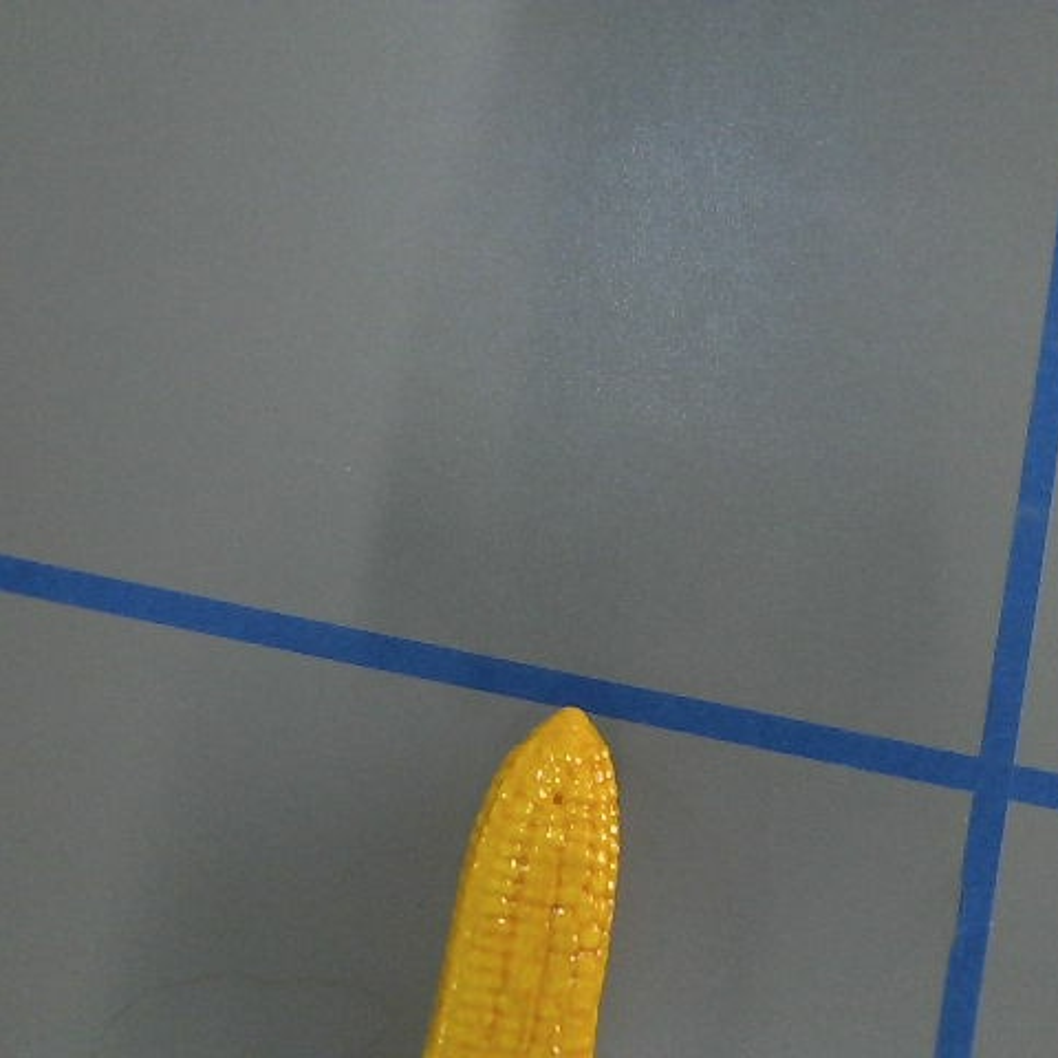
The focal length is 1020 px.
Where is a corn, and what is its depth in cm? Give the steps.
Position in the image: (532, 926)
Endpoints: (461, 877), (614, 898)
Span in the image = sqrt((614 - 461)^2 + (898 - 877)^2) = 154 px
True span ≈ 3.8 cm
Distance from the camera = focal length * true span / span in the image = 1020 * 3.8 / 154 = 25.2 cm
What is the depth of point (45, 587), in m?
0.287
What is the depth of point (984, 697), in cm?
29.2
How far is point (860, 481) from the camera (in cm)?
29.9
